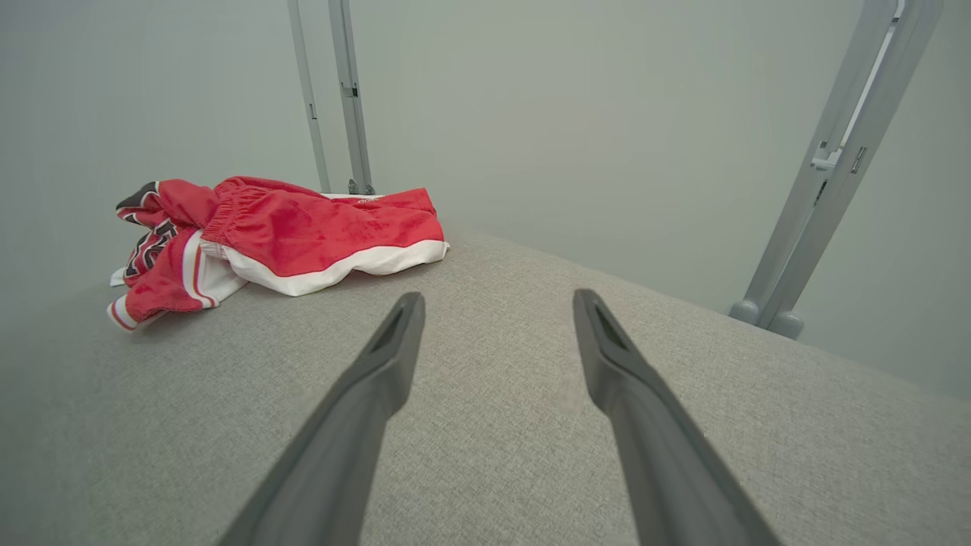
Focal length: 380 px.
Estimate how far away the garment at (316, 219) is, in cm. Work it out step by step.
Real span: about 34.0 cm
Opposite edges: (129, 259), (428, 196)
Span in pixels = sqrt((428 - 129)^2 + (259 - 196)^2) = 306 px
Depth = focal length * real span / span in pixels = 380 * 34.0 / 306 = 42.2 cm
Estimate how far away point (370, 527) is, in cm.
18.8
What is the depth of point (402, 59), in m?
0.853
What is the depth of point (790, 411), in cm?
25.4
